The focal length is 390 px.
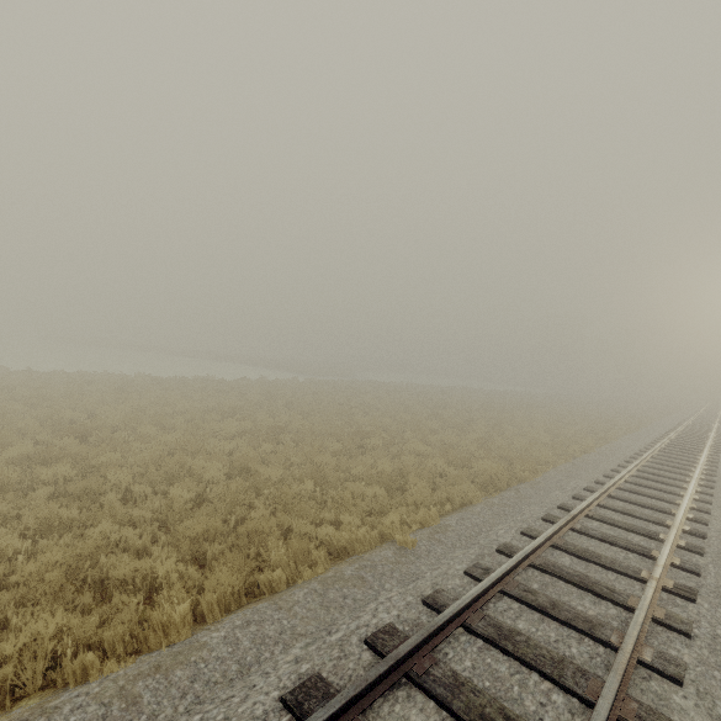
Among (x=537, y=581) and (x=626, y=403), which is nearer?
(x=537, y=581)

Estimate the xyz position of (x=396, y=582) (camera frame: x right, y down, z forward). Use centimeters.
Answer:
(51, 320, 563)

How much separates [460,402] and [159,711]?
1050 inches

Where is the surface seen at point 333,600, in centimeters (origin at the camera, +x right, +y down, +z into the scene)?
(-35, 312, 507)

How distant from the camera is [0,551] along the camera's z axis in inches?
212

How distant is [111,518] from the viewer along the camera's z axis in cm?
686

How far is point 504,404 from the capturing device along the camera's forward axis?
106 ft

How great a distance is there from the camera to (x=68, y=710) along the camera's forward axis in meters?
3.26

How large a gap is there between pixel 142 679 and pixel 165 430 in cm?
1108

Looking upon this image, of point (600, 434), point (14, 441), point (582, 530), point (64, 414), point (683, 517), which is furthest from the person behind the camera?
point (600, 434)

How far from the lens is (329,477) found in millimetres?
10031

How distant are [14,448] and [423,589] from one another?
982 cm

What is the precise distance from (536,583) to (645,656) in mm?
1482

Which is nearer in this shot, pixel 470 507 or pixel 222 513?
pixel 222 513

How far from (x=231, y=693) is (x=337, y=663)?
101cm

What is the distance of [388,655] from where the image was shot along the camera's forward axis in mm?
3765

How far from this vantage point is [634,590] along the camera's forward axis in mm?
5816

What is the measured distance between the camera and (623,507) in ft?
30.5

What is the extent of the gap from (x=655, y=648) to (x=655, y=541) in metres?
3.92

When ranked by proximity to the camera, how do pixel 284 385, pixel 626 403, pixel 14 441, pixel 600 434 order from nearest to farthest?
pixel 14 441 < pixel 600 434 < pixel 284 385 < pixel 626 403

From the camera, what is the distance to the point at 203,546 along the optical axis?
6.54m

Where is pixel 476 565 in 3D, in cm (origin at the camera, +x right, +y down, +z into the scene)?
(175, 311, 595)

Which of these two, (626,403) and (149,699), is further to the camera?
(626,403)
